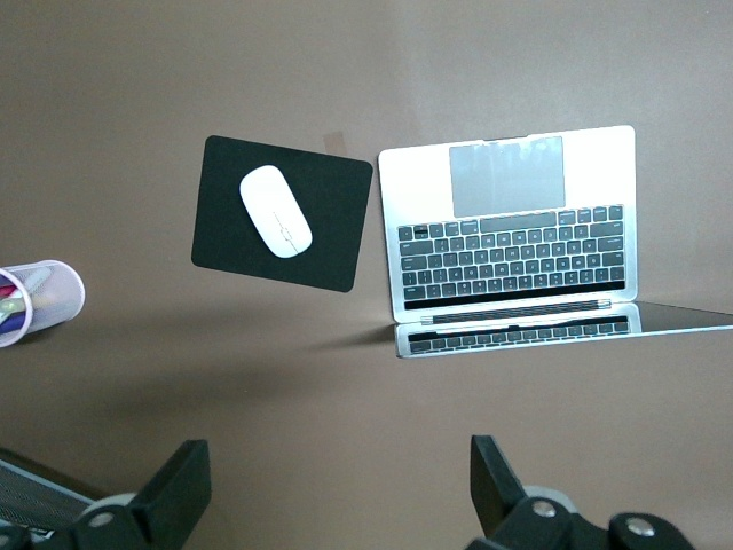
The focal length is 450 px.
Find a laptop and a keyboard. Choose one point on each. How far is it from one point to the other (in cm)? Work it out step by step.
Laptop: at (510, 234), depth: about 53.8 cm
Keyboard: at (543, 252), depth: about 54.0 cm
Gap across the image: about 4.7 cm
Depth gap = 54.0 - 53.8 = 0.2 cm
Straight-line distance = sqrt(gap across the image^2 + depth gap^2) = sqrt(4.7^2 + 0.2^2) = 4.7 cm
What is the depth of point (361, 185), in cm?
53.9
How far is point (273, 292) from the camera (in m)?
0.561
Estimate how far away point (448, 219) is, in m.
0.537
